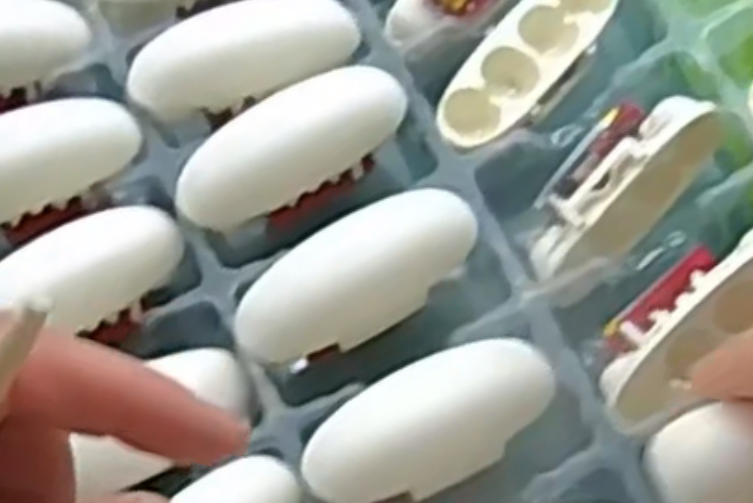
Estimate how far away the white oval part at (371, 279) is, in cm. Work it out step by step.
Endpoints: (239, 346), (473, 212)
True span ≈ 7.0 cm
Span in pixels = √((473 - 239)² + (346 - 212)²) = 270 px
Focal length ≈ 1220 px
Distance from the camera = focal length · true span / span in pixels = 1220 · 7.0 / 270 = 31.6 cm
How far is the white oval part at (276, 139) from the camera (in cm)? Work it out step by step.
Endpoints: (177, 209), (403, 89)
True span ≈ 7.0 cm
Span in pixels = √((403 - 177)² + (209 - 89)²) = 256 px
Distance from the camera = focal length · true span / span in pixels = 1220 · 7.0 / 256 = 33.4 cm
